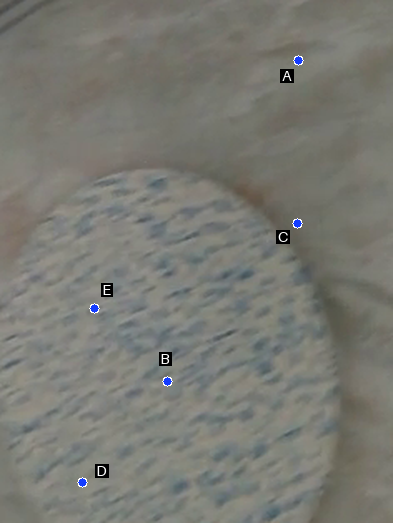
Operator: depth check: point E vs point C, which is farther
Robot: point E
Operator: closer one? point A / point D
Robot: point A
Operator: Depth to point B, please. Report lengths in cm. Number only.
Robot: 38.2
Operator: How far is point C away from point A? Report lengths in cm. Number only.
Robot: 8.4
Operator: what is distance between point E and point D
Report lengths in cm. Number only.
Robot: 11.6
